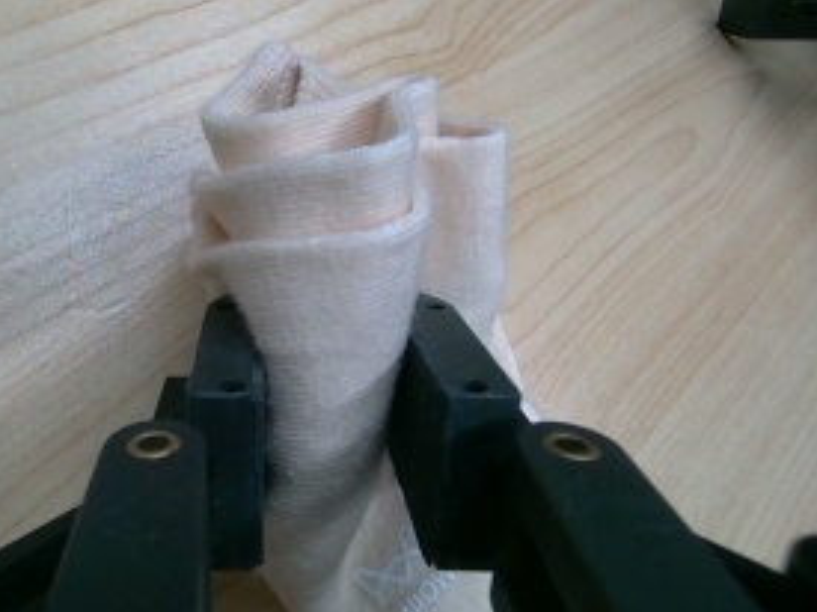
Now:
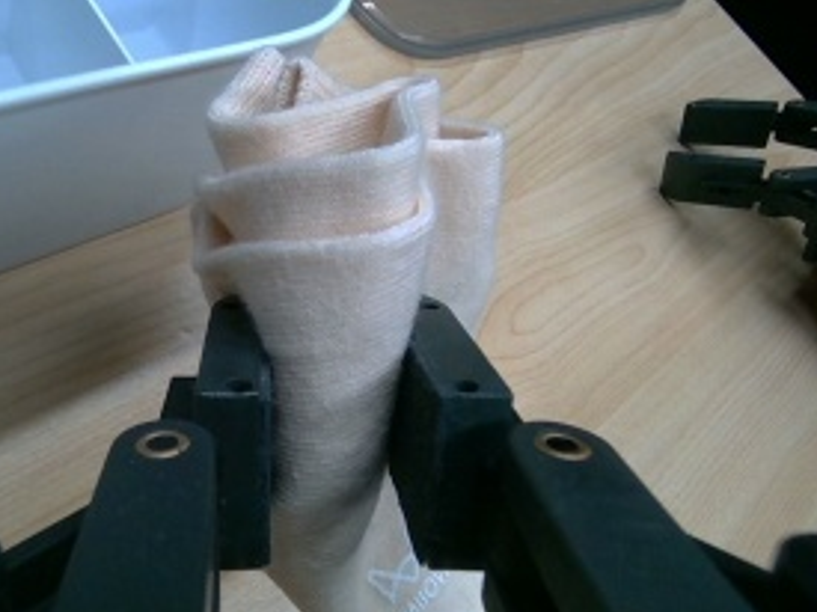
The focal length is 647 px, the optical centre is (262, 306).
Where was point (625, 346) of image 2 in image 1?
[670, 306]
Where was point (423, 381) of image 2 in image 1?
on the gripper
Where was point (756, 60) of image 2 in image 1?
out of view
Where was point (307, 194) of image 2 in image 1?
moved
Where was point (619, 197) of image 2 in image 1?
[654, 50]
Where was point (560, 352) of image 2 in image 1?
[559, 338]
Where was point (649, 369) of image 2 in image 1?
[710, 341]
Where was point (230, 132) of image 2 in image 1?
moved
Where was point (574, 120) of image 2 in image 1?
out of view
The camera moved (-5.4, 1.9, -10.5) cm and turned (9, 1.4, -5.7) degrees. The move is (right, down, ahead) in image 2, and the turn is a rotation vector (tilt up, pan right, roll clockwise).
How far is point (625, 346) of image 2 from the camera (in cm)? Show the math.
In image 1: (670, 306)
Lens distortion: small
Corrected for the turn = (670, 306) rotated by (-9, -1.4, 5.7) degrees = (648, 448)
Shift in y = 448 − 346 = 102 px
Pixels from centre = 448 − 306 = 142 px
Depth = (focal length × move down − pixels from centre × move ahead) ÷ shift = (647 × 1.9 − 142 × (-10.5)) ÷ 102 = (1229.3 − (-1491)) ÷ 102 = 2720.3 ÷ 102 = 26.7 cm
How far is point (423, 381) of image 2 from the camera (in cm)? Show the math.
In image 1: it moves with the camera, so can't triangulate
Depth ≈ 7.9 cm
